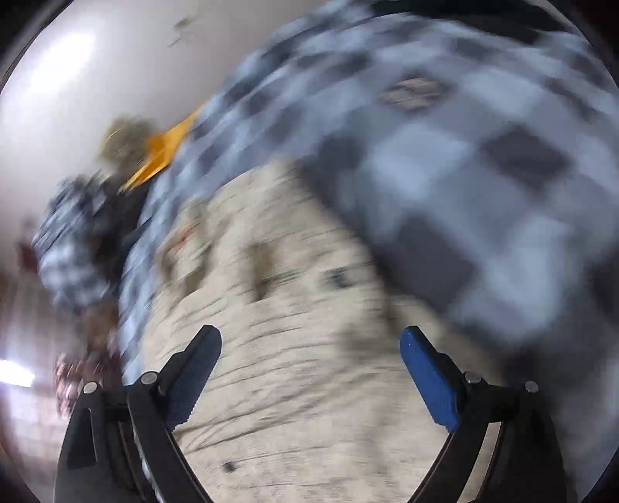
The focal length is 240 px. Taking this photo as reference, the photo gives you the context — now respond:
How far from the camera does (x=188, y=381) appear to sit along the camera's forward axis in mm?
76

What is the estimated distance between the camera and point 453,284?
5.58 inches

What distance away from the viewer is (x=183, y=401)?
0.225 feet

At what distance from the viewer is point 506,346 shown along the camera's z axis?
107mm

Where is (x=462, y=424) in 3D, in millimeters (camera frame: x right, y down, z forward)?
(44, 46, 46)

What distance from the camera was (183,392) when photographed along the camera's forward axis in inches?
2.76

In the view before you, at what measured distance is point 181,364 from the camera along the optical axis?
7.7 centimetres

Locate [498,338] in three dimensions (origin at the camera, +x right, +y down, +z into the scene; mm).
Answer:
(121, 48, 112)

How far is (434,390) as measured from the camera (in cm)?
7.3

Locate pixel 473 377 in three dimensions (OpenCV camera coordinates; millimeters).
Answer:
(61, 43, 66)

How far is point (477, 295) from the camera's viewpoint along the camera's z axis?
12.8cm

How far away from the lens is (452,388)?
63 mm
